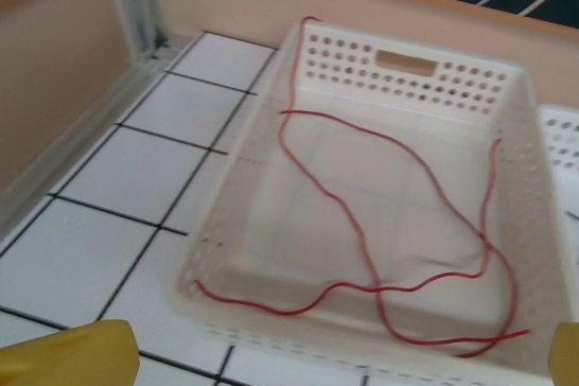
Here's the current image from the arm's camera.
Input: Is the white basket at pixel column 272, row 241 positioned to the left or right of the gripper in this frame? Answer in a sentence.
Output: I'd say left.
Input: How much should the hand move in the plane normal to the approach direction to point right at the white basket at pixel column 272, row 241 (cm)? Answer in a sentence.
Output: You'd move 5.9 centimeters to the left and 12.8 centimeters down.
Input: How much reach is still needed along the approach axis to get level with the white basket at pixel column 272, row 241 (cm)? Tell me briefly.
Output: Looks like 23.5 centimeters.
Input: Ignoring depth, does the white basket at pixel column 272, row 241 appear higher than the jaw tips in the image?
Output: Yes.
